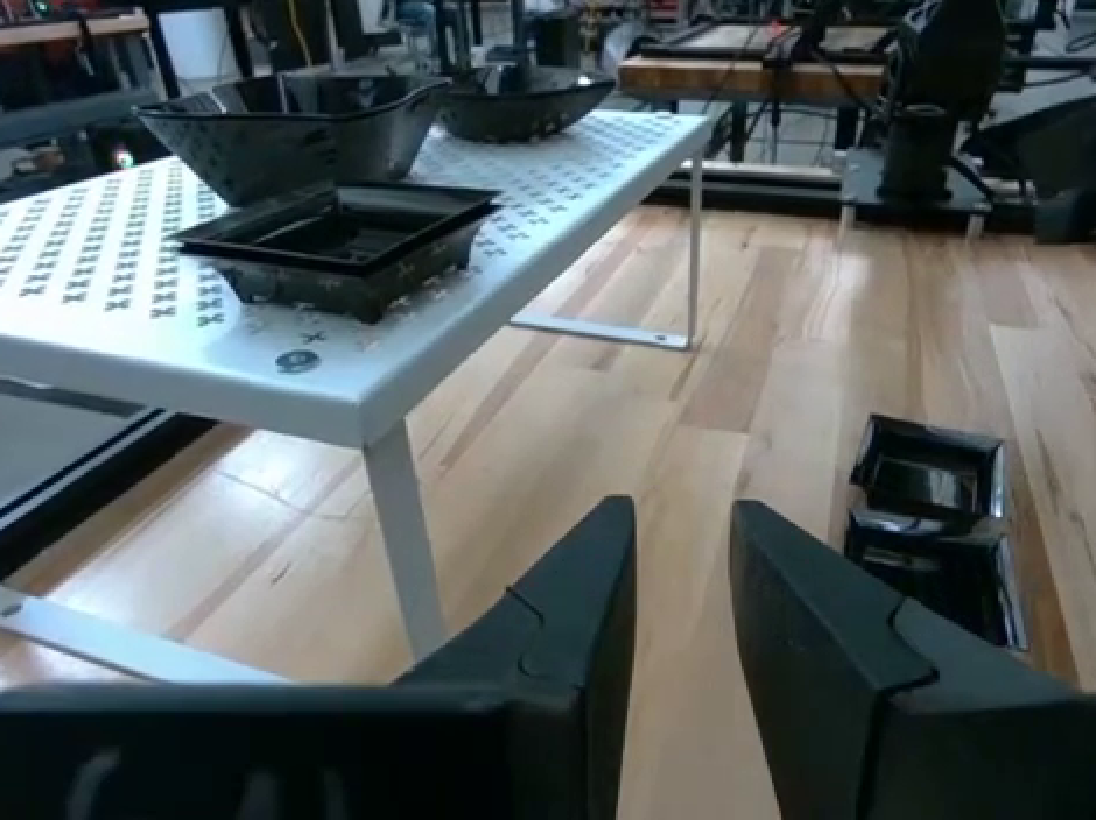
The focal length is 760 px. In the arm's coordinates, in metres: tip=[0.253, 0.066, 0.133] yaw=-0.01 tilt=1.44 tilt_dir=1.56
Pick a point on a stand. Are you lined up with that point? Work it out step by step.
Stand: at (227, 285)
Going straight down, the gripper lands: below the image
Offset right in the image ≈ -0.123 m
Offset up in the image ≈ 0.116 m
Image right, in the arm's axes = (cos(yaw), sin(yaw)) = (cos(-0.01), sin(-0.01)) = (1.000, -0.010)
Image up, in the arm's axes = (-sin(yaw), cos(yaw)) = (0.010, 1.000)
Move = offset right * image right + offset up * image up = -0.123 * (1.000, -0.010) + 0.116 * (0.010, 1.000) = (-0.122, 0.117) m
Target = tip + move = (0.253, 0.066) + (-0.122, 0.117) = (0.131, 0.183) m
Distance to move = sqrt((-0.122)^2 + 0.117^2) = 0.169 m
Lined up (within 0.02 m)? 0.169 >= 0.02, so no
